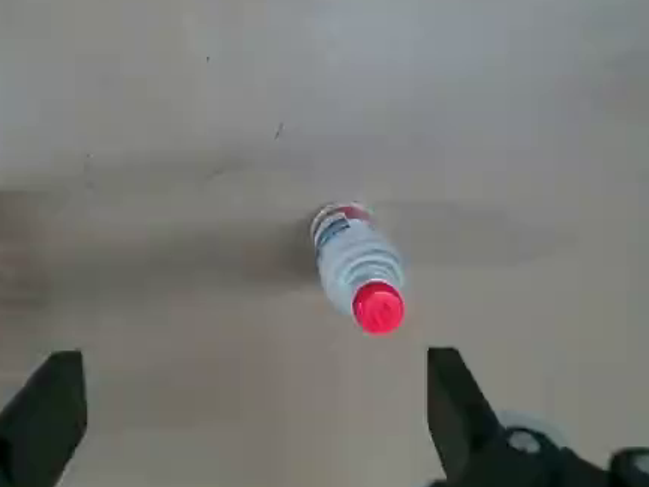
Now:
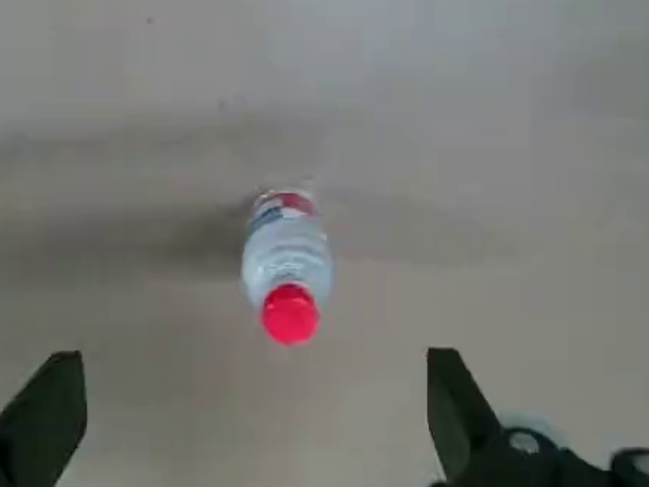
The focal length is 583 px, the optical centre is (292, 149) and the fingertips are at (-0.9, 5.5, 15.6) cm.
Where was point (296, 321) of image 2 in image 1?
[384, 313]
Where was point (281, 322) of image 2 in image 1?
[371, 316]
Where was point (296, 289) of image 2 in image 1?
[381, 285]
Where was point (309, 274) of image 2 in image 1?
[388, 273]
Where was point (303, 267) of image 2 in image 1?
[382, 266]
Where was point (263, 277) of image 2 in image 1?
[347, 278]
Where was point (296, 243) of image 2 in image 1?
[369, 246]
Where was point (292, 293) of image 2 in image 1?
[377, 288]
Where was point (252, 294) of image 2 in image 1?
[336, 295]
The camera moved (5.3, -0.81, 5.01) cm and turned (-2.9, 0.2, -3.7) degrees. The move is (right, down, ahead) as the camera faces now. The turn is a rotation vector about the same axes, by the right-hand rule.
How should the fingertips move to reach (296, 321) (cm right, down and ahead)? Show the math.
Match in image 1: (384, 313)
Lens distortion: small
Corrected for the turn = (384, 313) rotated by (2.9, -0.2, 3.7) degrees = (371, 287)
Shift in x = 371 - 296 = 75 px
Pixels from centre = 371 - 292 = 79 px
Depth = (focal length * move right - pixels from centre * move ahead) / shift = (583 * 5.3 - 79 * 5.01) / 75 = (3089.9 - 395.79) / 75 = 2694.11 / 75 = 35.9 cm
Right of the camera = (x - centre x) * depth / focal length = (296 - 292) * 35.9 / 583 = 0.2 cm
Down from the camera = (y - centre y) * depth / focal length = (321 - 149) * 35.9 / 583 = 10.6 cm
From the fingertips = (right, down, depth) - fingertips = (0.2, 10.6, 35.9) - (-0.9, 5.5, 15.6) = (1.1, 5.1, 20.3) cm
Between the fingers? no
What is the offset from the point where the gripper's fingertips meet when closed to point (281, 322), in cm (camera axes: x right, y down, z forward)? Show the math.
Match in image 1: (371, 316)
Lens distortion: small
Corrected for the turn = (371, 316) rotated by (2.9, -0.2, 3.7) degrees = (358, 289)
Shift in x = 358 - 281 = 77 px
Pixels from centre = 358 - 292 = 66 px
Depth = (focal length * move right - pixels from centre * move ahead) / shift = (583 * 5.3 - 66 * 5.01) / 77 = (3089.9 - 330.66) / 77 = 2759.24 / 77 = 35.8 cm
Right of the camera = (x - centre x) * depth / focal length = (281 - 292) * 35.8 / 583 = -0.7 cm
Down from the camera = (y - centre y) * depth / focal length = (322 - 149) * 35.8 / 583 = 10.6 cm
From the fingertips = (right, down, depth) - fingertips = (-0.7, 10.6, 35.8) - (-0.9, 5.5, 15.6) = (0.2, 5.1, 20.2) cm
Between the fingers? no
